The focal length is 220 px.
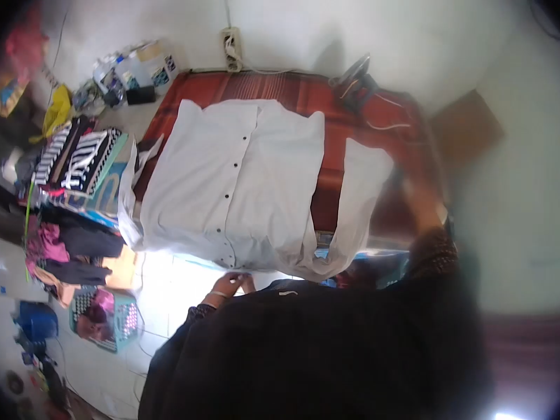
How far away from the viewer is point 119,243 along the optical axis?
102.6cm

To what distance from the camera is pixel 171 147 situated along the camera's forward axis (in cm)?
54.3

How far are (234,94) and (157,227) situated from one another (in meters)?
0.508

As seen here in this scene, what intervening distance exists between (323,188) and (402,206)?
0.872 feet

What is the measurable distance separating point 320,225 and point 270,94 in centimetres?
49.3

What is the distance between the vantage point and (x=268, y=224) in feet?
1.651

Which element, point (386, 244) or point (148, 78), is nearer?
point (386, 244)

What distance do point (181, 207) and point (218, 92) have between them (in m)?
0.448

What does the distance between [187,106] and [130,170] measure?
26.4cm

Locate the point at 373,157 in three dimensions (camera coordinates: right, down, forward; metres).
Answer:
(0.260, -0.148, 0.552)

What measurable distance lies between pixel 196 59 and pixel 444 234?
1045mm

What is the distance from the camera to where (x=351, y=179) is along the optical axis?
1.758 feet

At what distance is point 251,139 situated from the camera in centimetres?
57.2

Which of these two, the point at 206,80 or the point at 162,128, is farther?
the point at 206,80

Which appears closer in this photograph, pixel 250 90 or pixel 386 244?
pixel 386 244

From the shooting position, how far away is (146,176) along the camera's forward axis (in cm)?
55.1

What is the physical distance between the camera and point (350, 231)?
1.605ft

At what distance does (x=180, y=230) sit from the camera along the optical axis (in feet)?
1.805

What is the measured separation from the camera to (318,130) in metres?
0.577

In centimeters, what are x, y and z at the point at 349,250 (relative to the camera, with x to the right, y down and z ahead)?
(16.4, 9.4, 48.3)

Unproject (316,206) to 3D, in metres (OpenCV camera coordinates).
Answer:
(0.090, -0.009, 0.529)
